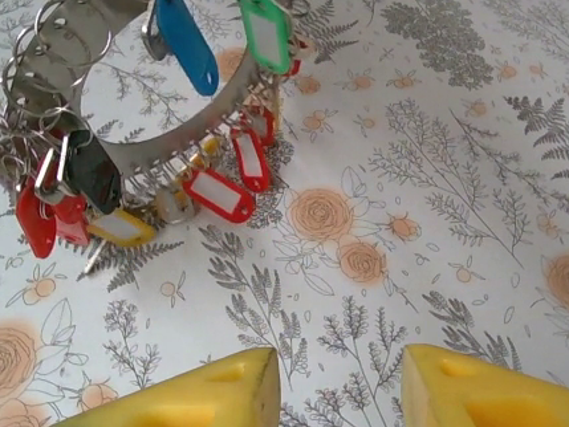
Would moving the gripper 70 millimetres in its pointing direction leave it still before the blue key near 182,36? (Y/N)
Y

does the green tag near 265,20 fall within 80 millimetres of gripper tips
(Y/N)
N

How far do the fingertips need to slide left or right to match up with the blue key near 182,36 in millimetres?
59 millimetres left

